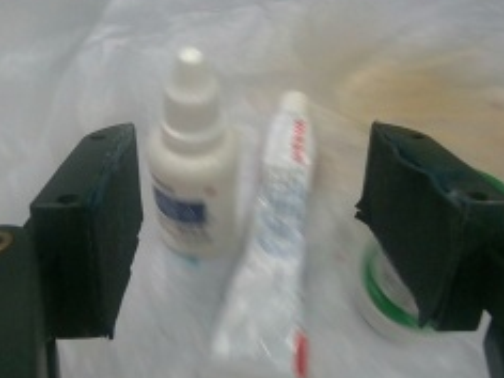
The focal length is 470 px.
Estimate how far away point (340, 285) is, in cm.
17.4
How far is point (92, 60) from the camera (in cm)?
23.9
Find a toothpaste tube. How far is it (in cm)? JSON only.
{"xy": [268, 255], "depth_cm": 16.9}
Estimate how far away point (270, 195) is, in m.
0.184
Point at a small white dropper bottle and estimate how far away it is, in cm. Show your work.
Location: (191, 163)
Edge pixels: (148, 152), (240, 152)
Span in pixels = 240 - 148 = 92 px
True span ≈ 2.9 cm
Distance = focal length × true span / span in pixels = 470 × 2.9 / 92 = 14.8 cm
